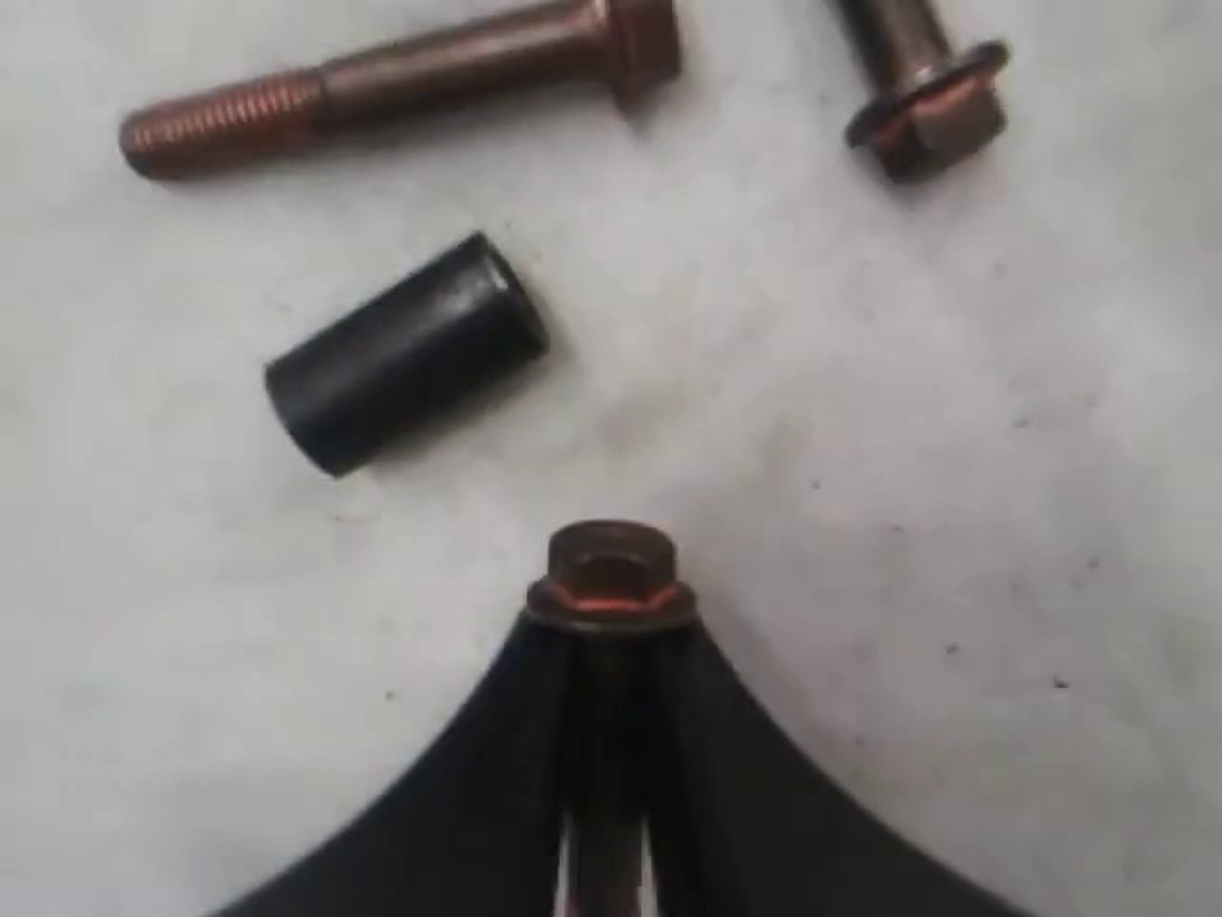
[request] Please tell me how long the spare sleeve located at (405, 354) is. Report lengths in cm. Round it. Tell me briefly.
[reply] I'd say 4 cm.
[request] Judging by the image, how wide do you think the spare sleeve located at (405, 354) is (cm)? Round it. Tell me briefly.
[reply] I'd put it at 2 cm.
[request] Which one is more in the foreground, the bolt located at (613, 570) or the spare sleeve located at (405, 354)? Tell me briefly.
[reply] Should be the bolt.
